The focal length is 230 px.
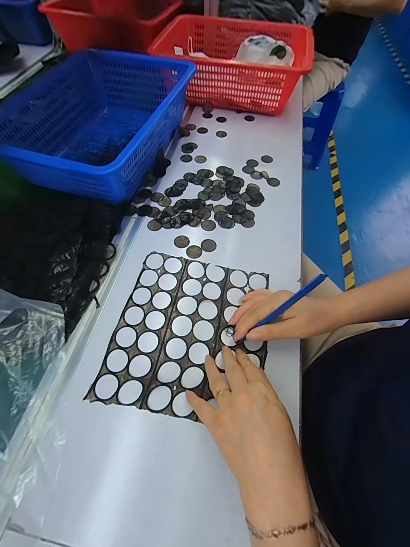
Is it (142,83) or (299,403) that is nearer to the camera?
(299,403)

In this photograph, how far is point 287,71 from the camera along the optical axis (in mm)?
513

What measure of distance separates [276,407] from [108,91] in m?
0.762

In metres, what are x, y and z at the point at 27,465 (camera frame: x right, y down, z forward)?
(-0.167, 0.181, 0.219)

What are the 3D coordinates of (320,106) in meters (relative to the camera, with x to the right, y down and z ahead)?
(0.901, -1.306, 1.821)

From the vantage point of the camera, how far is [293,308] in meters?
0.292

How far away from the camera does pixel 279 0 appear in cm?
67.1

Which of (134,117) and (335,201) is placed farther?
(335,201)

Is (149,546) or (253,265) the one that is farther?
(253,265)

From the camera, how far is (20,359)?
239 mm

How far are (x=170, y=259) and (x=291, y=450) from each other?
30.1 centimetres

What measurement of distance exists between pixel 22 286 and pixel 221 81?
0.620 m

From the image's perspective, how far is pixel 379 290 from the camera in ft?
1.012

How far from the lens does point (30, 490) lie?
20.9 cm

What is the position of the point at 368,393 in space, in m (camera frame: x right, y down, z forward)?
(0.177, 0.129, 0.251)

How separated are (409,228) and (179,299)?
5.394 ft

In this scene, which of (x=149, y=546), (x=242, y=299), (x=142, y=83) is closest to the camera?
(x=149, y=546)

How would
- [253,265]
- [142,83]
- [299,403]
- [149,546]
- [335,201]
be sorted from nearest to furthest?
1. [149,546]
2. [299,403]
3. [253,265]
4. [142,83]
5. [335,201]

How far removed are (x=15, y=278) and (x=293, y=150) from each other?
628mm

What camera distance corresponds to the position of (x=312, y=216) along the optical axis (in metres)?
1.415

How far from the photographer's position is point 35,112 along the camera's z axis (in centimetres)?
56.0

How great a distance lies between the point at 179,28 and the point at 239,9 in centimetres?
18.2

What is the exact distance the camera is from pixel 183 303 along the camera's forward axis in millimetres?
364
